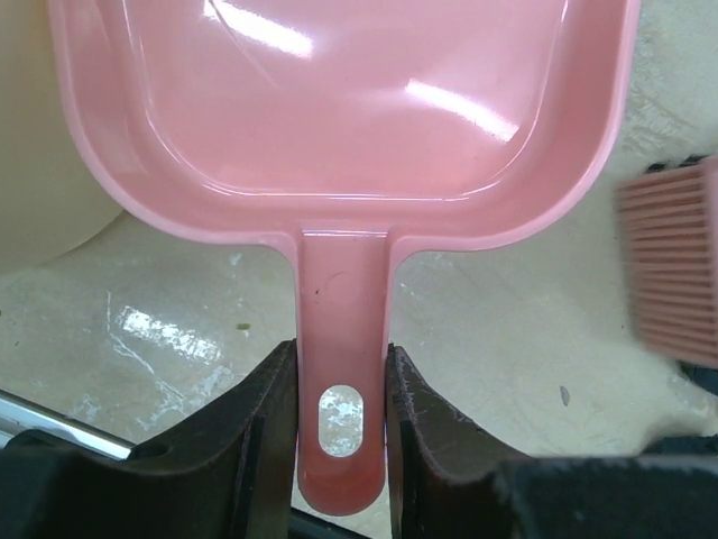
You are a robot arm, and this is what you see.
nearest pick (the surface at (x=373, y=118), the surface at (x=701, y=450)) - The surface at (x=373, y=118)
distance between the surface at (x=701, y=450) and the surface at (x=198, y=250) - 36 centimeters
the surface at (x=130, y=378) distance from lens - 29 centimeters
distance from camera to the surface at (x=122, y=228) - 29 centimeters
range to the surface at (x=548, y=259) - 32 centimeters
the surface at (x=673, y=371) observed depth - 33 centimeters
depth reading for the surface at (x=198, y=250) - 29 centimeters
